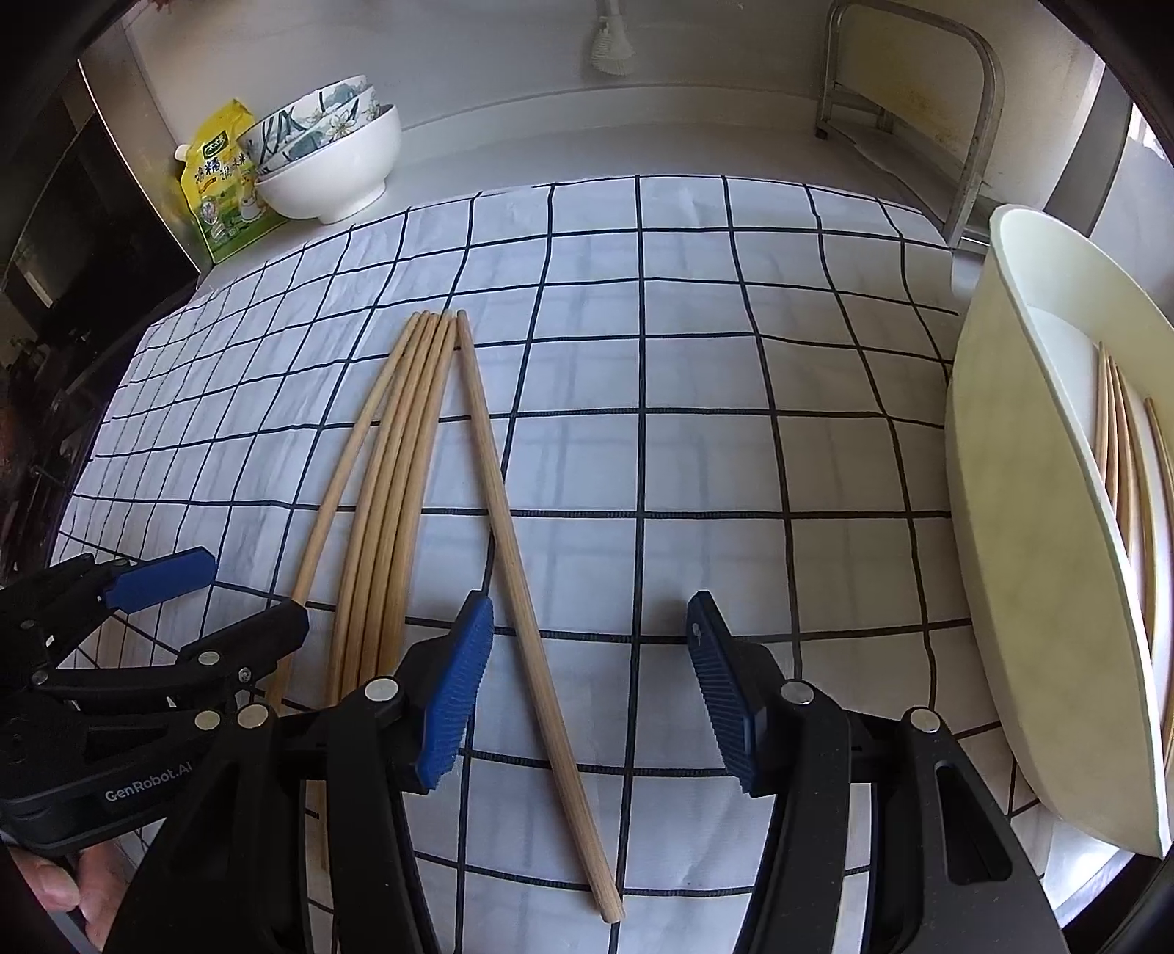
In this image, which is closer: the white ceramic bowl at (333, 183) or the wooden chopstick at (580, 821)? The wooden chopstick
